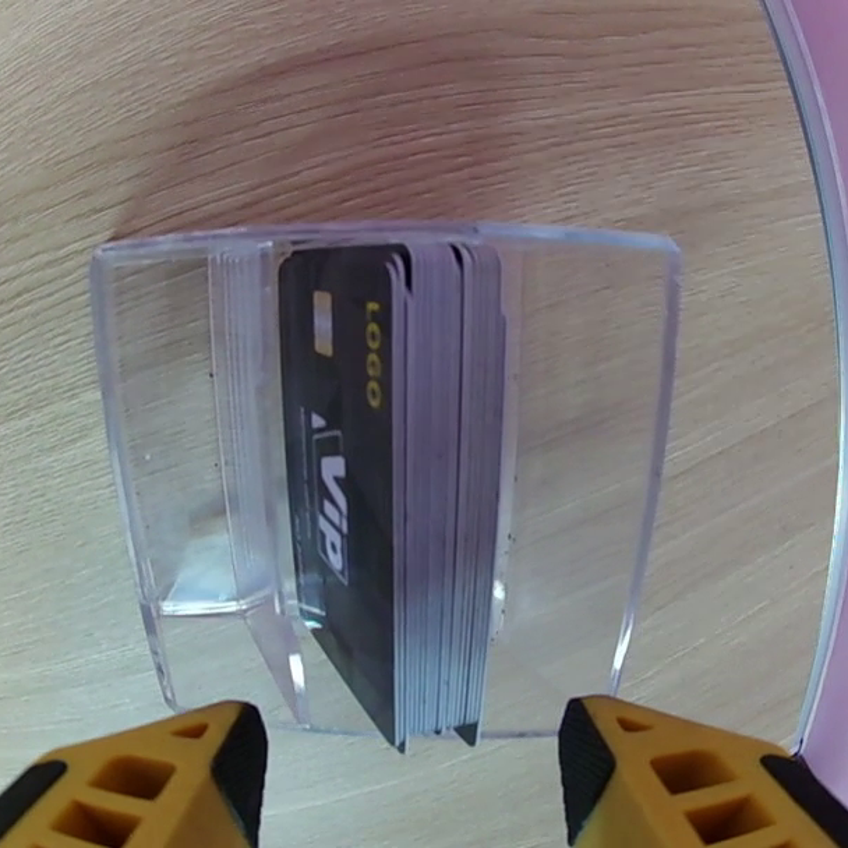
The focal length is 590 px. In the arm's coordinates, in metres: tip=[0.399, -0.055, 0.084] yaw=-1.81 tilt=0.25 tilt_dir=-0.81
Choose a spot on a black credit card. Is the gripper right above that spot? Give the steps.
Black credit card: pixel (342, 384)
Going straight down, the gripper lands at: (412, 696)
Error right in the image ≈ -0.009 m
Error up in the image ≈ 0.055 m
Image right, in the arm's axes = (cos(yaw), sin(yaw)) = (cos(-1.81), sin(-1.81)) = (-0.237, -0.972)
Image up, in the arm's axes = (-sin(yaw), cos(yaw)) = (0.972, -0.237)
Move = error right × image right + error up × image up = -0.009 × (-0.237, -0.972) + 0.055 × (0.972, -0.237) = (0.056, -0.004) m
New position = tip + move = (0.399, -0.055) + (0.056, -0.004) = (0.455, -0.059) m
Distance to move = √(0.056² + (-0.004)²) = 0.056 m
Lined up (within 0.02 m)? 0.056 ≥ 0.02, so no
